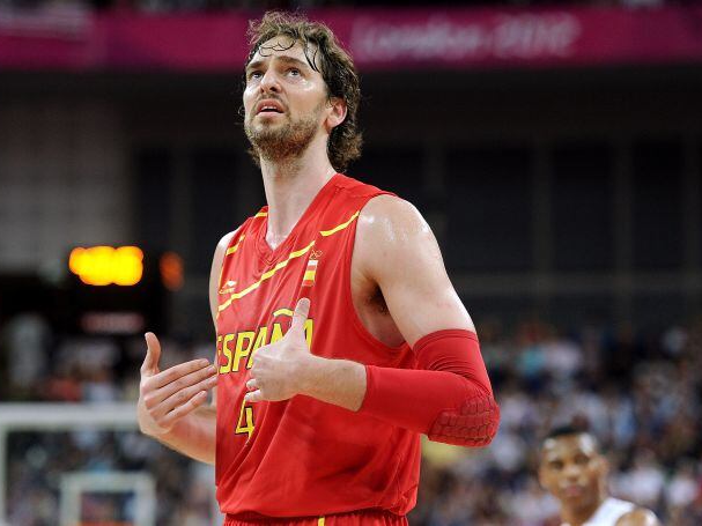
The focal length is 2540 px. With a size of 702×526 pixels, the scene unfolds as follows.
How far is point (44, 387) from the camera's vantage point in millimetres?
33201

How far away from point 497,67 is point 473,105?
4230 mm

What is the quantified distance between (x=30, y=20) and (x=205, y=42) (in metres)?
2.56

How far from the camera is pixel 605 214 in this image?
41.5 meters

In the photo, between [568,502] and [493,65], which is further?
[493,65]

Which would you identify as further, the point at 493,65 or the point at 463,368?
the point at 493,65

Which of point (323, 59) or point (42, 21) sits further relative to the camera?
point (42, 21)

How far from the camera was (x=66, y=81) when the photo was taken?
38.8 m

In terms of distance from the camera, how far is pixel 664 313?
41.0 meters

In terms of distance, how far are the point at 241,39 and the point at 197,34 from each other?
748 millimetres

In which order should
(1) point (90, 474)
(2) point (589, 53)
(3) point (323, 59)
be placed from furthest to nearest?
(2) point (589, 53), (1) point (90, 474), (3) point (323, 59)

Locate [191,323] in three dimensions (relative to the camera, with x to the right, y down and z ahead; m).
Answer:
(-2.57, 0.97, 40.78)

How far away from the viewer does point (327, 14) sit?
3690 cm

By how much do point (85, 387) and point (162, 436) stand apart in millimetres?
25016

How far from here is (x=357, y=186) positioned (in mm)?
6977

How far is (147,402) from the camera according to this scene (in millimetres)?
6786

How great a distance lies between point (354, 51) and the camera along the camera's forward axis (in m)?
36.6

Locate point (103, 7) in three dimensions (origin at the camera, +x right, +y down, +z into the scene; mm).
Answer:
(-3807, -3932, 39016)

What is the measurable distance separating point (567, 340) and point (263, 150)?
29.3 m

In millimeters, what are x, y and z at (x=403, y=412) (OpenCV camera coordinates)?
(122, 350, 5963)

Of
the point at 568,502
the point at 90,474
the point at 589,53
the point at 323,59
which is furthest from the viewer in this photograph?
the point at 589,53

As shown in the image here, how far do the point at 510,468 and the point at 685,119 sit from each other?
1250 centimetres

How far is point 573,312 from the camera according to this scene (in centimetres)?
4118
